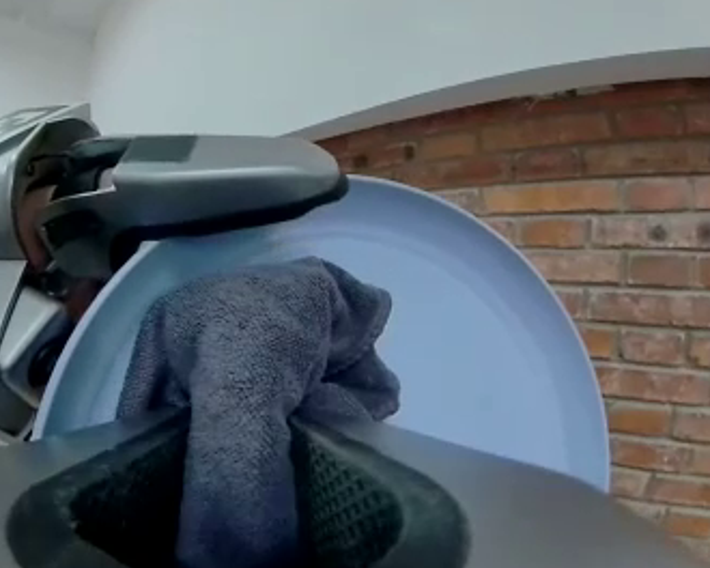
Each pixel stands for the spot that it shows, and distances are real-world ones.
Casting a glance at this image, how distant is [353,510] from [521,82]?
24.19 inches

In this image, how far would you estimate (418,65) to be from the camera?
0.52m

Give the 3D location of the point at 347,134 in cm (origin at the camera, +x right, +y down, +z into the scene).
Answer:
(-0.4, -37.9, 79.6)

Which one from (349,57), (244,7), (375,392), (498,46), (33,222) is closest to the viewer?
(33,222)

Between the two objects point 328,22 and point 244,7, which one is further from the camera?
point 244,7

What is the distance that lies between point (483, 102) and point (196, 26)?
3.423ft

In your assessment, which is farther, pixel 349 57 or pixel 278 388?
pixel 349 57

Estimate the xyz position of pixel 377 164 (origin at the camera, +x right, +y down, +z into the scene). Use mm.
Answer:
(63, -278, 761)

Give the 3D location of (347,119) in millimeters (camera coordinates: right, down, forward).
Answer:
(-1, -344, 648)

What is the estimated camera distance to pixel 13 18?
1029mm

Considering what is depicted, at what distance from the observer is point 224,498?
0.08 meters

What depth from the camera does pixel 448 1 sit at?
0.47 metres

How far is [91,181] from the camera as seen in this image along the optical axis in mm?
88

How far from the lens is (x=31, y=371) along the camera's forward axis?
64 millimetres

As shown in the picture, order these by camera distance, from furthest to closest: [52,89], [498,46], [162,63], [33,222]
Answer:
[52,89]
[162,63]
[498,46]
[33,222]

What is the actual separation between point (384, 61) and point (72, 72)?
281.4cm

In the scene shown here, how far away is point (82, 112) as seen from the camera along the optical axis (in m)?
0.09

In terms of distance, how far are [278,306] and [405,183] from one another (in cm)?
68.3

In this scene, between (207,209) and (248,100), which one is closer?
(207,209)

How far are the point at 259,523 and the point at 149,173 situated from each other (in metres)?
0.11

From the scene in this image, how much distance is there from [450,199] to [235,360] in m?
0.66

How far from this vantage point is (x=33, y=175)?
7.2 cm

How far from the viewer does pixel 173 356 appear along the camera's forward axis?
0.294ft
